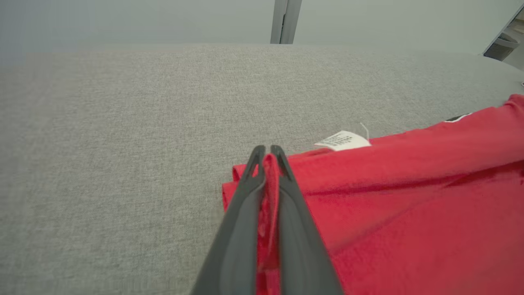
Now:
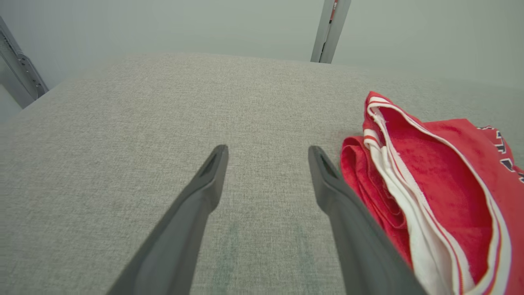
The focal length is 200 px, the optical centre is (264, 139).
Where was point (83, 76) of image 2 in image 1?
out of view
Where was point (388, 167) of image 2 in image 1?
moved
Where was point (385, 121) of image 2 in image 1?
moved
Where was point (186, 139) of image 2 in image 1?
[98, 205]
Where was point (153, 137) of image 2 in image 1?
[47, 209]
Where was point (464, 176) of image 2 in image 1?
moved
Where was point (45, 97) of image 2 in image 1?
out of view
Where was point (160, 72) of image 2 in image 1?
[63, 85]
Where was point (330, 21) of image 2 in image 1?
out of view
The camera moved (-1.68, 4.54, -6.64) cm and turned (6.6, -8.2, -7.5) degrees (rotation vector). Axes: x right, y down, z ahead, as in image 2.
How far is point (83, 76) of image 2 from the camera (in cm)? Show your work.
In image 1: out of view, so can't triangulate
Depth by eye ≈ 30.2 cm
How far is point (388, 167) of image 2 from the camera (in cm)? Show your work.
In image 1: it moved, so can't triangulate
Depth by eye ≈ 16.4 cm
